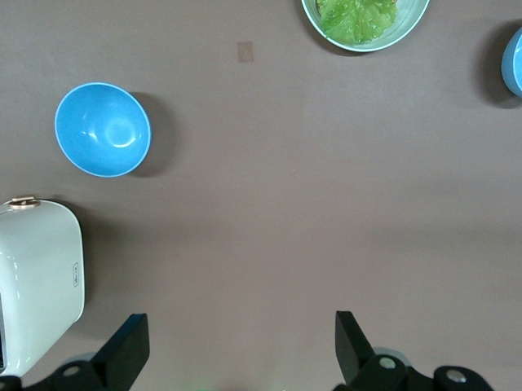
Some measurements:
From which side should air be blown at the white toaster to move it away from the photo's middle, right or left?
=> right
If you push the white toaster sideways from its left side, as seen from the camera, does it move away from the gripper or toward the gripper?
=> toward the gripper
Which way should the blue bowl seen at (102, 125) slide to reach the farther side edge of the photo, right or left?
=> right
